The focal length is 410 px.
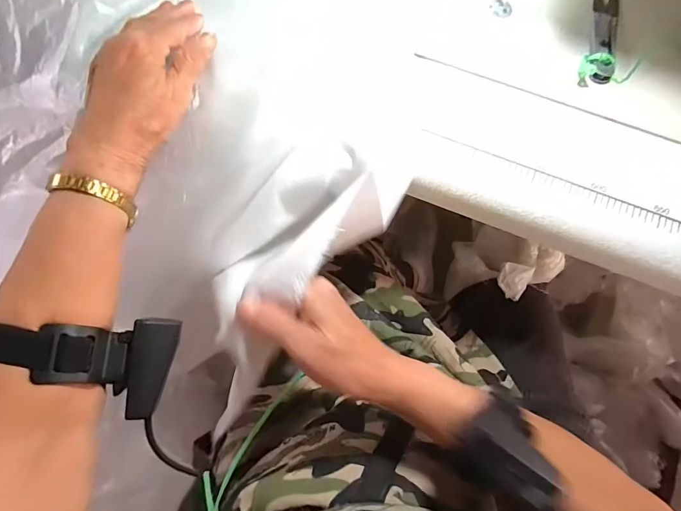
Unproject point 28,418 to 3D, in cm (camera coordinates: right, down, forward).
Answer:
(-16.9, 8.9, 23.2)

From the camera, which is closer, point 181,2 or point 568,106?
point 568,106

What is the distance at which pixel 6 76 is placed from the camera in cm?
41.2

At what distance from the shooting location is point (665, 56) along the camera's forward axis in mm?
331

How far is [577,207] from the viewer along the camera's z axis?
0.308 metres

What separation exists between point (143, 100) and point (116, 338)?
16.7 centimetres

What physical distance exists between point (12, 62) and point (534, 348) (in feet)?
2.017

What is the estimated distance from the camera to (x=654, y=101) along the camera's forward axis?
32.6 centimetres

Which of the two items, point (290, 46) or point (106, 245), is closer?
point (106, 245)

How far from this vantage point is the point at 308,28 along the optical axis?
0.358 metres

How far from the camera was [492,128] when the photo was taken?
323 millimetres

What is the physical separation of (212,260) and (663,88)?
410mm

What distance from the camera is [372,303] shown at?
0.485 m

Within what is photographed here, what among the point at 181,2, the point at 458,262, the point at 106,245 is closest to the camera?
the point at 106,245

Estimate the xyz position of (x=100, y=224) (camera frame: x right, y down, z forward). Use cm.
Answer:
(-16.0, -2.0, 28.7)

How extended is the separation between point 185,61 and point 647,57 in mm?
375

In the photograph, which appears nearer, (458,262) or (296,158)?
(296,158)

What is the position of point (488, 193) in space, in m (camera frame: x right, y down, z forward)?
(0.120, -0.050, 0.323)

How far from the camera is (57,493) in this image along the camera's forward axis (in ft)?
0.747

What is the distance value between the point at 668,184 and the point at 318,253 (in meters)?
0.275

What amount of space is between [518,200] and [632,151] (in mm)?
96

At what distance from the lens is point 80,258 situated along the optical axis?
0.902ft

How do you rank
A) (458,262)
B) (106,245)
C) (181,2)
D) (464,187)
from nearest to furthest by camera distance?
(106,245) → (464,187) → (181,2) → (458,262)
